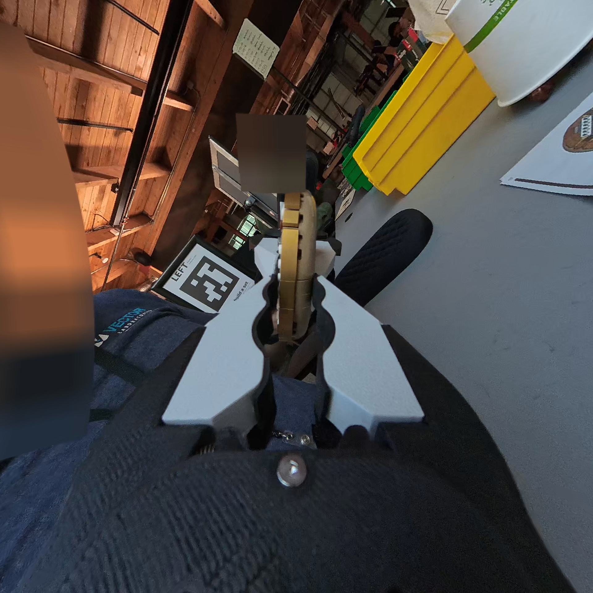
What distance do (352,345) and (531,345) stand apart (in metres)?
0.121

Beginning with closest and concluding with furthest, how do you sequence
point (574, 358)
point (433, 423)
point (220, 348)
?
1. point (433, 423)
2. point (220, 348)
3. point (574, 358)

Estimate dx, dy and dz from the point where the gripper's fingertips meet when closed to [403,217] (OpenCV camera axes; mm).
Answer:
(147, -94, 184)

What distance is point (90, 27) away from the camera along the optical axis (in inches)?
98.13

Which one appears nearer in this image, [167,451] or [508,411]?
[167,451]

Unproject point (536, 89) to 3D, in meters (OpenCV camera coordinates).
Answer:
(0.237, -0.205, 0.245)

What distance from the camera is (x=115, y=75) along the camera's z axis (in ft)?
9.453

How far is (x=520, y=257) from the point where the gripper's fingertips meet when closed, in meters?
0.159

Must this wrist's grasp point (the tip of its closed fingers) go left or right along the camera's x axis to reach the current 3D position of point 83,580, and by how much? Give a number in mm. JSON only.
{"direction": "left", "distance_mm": 31}

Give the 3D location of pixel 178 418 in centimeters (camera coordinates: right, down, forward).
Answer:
(-3.0, 3.1, 6.3)

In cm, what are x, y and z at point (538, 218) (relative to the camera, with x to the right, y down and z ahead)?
(17.4, -5.6, 17.8)

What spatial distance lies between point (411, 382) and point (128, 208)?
5098 mm

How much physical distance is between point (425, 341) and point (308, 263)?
0.137 meters

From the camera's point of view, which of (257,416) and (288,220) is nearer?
(257,416)

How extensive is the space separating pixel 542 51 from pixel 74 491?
41.7 cm

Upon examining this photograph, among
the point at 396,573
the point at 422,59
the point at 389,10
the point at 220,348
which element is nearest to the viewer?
the point at 396,573

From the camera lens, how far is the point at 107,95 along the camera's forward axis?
10.162 ft

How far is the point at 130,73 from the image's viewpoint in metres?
3.194

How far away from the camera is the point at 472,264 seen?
0.681 feet

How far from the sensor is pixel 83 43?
8.257ft

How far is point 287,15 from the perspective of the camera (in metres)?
3.725

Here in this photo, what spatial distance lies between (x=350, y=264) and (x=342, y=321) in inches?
13.07

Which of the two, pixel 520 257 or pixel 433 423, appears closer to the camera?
pixel 433 423

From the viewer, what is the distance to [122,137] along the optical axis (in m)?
3.730

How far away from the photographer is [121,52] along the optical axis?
2.934 meters

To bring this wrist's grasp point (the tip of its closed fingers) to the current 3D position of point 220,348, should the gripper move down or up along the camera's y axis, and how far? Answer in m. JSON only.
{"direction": "down", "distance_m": 0.031}

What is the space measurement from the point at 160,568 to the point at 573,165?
0.292 metres
